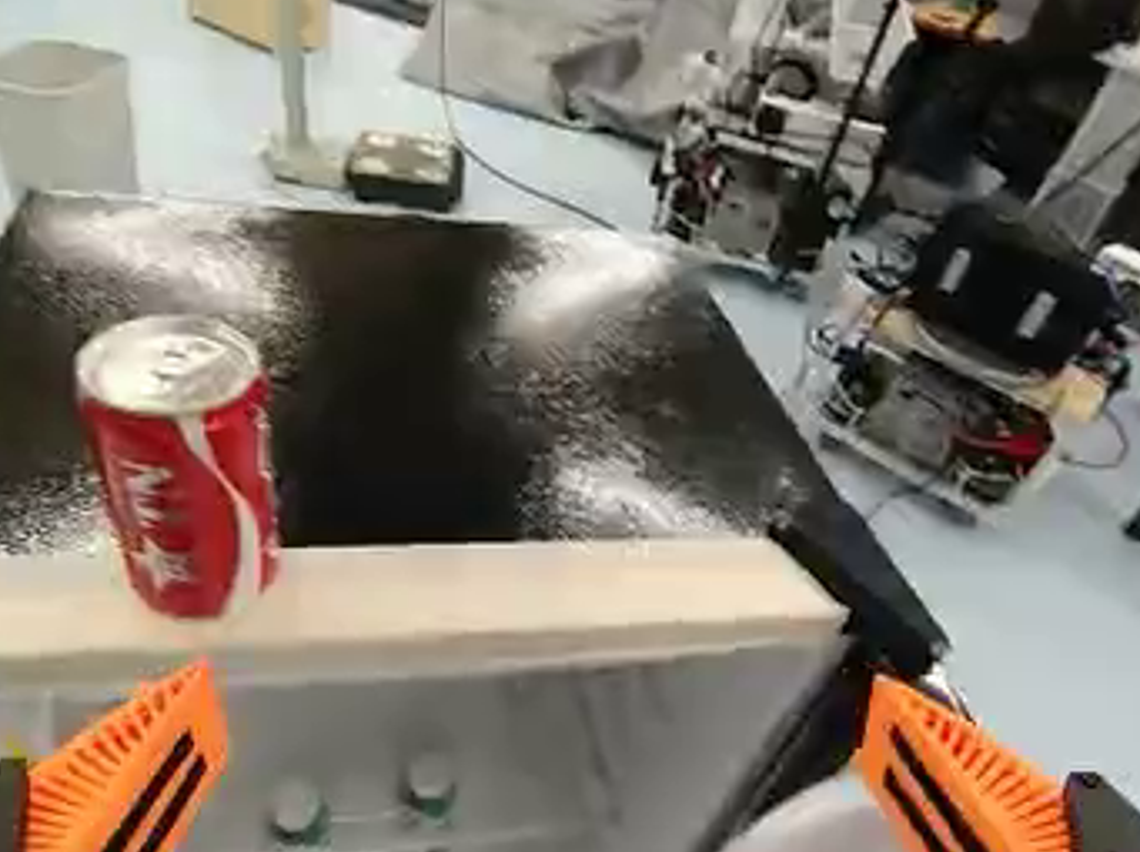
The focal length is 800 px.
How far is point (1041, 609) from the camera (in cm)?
165.0
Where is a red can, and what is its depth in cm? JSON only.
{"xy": [182, 472], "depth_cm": 27.0}
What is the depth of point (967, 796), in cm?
13.9
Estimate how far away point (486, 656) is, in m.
0.342
